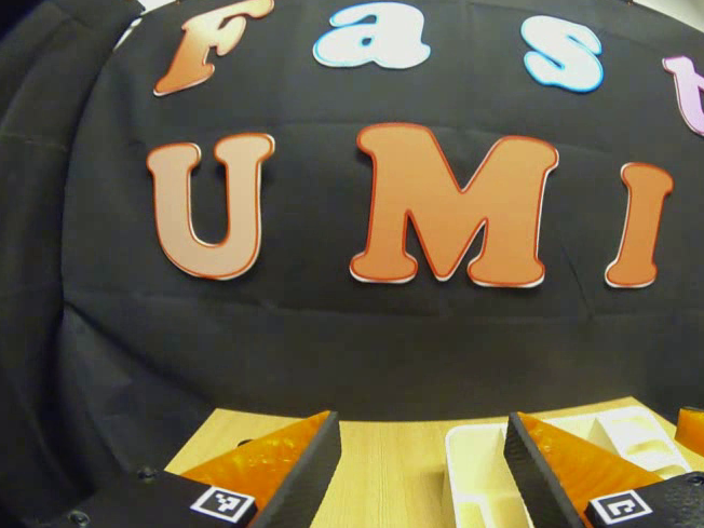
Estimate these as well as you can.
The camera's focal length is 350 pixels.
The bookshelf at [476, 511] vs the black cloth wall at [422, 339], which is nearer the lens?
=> The bookshelf.
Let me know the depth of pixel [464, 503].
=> Approximately 43.6 cm.
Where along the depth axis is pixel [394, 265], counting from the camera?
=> Approximately 61.2 cm.
